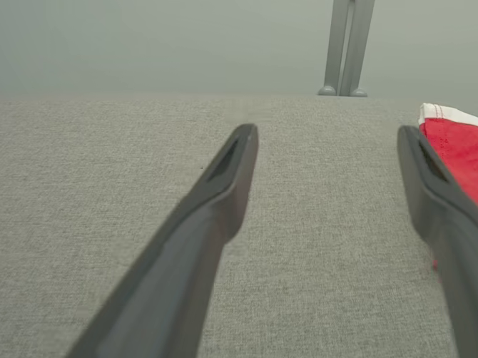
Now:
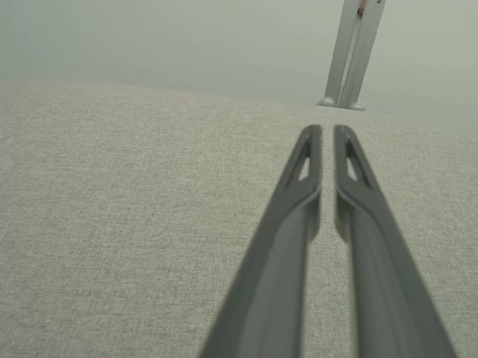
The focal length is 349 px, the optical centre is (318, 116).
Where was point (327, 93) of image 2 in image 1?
[326, 82]
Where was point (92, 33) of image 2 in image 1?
[80, 41]
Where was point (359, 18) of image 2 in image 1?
[353, 0]
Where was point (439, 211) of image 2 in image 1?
hidden
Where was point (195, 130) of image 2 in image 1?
[185, 132]
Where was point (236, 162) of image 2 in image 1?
hidden
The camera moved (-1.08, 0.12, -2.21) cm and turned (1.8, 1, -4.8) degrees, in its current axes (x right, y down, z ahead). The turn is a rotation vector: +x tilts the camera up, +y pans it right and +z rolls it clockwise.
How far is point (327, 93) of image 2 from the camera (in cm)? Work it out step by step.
In image 1: (326, 82)
Lens distortion: small
Corrected for the turn = (326, 82) rotated by (-1.8, -1, 4.8) degrees = (322, 94)
Shift in x = 322 − 327 = -5 px, too small to triangulate
Estimated depth ≈ 79.4 cm
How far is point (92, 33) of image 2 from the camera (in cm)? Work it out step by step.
In image 1: (80, 41)
Lens distortion: too large to triangulate
Estimated depth ≈ 67.4 cm
